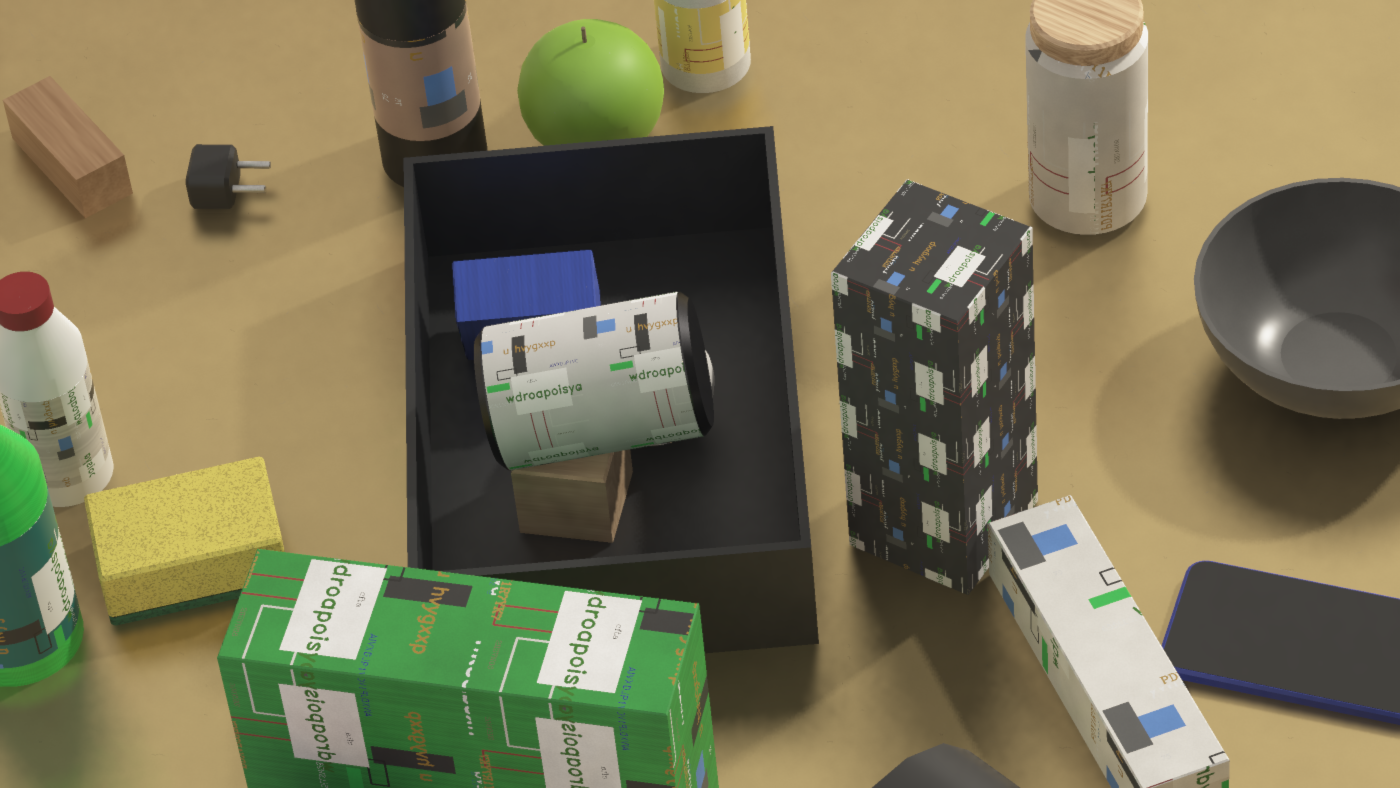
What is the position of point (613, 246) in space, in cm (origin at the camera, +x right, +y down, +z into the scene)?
(-4.7, -8.1, 245.0)

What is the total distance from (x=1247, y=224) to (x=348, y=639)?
0.58 meters

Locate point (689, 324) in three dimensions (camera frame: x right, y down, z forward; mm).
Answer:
(-5, -35, 2236)

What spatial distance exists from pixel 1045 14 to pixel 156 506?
531mm

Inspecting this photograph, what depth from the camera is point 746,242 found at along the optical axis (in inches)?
96.27

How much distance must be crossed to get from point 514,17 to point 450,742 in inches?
25.13

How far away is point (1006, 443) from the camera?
2236mm

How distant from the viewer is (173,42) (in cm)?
259.2

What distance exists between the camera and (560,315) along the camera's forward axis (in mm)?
2254

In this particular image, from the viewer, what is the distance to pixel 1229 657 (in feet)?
7.28

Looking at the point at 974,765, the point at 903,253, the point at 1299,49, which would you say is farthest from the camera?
the point at 1299,49

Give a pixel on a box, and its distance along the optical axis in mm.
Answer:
(936,382), 2160 mm

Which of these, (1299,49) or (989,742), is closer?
(989,742)

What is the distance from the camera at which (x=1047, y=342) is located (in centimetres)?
238.3

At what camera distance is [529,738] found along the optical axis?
205.8 centimetres

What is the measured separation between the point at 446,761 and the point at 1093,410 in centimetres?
44.9

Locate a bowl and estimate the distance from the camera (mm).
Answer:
(1309, 296), 2384 mm

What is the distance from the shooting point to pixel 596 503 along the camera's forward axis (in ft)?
7.49

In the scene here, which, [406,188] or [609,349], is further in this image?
[406,188]
